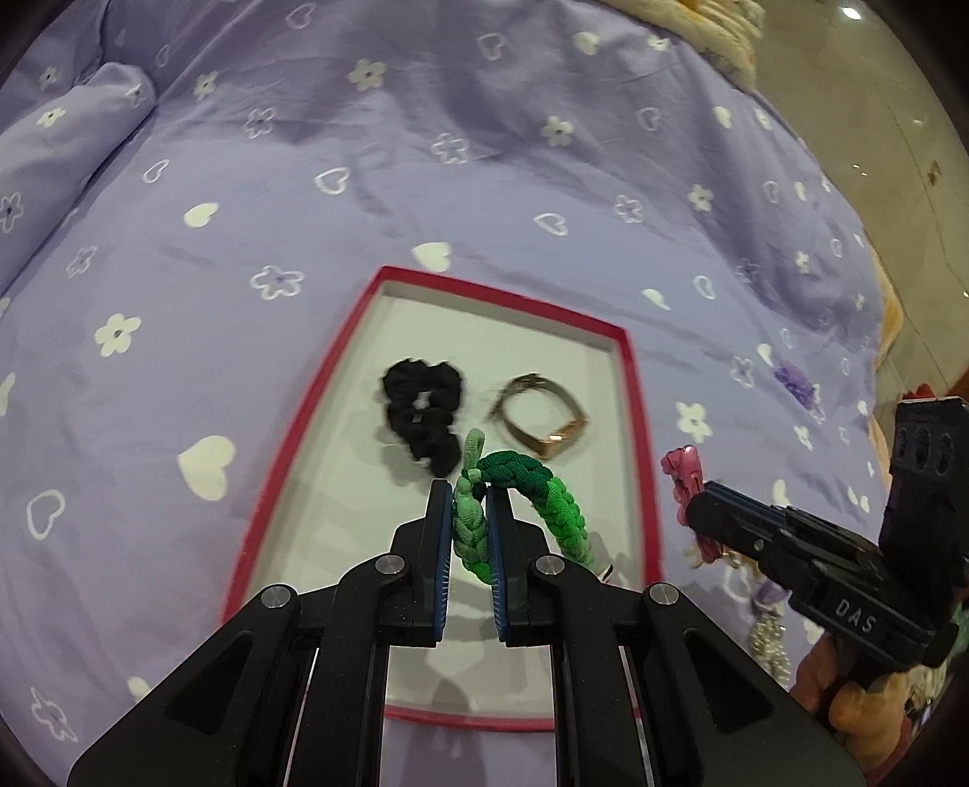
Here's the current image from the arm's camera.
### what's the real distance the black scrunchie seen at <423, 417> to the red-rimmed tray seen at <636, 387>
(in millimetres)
about 160 mm

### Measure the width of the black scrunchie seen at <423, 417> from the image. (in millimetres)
about 41 mm

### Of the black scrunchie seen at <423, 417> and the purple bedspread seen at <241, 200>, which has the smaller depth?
the black scrunchie

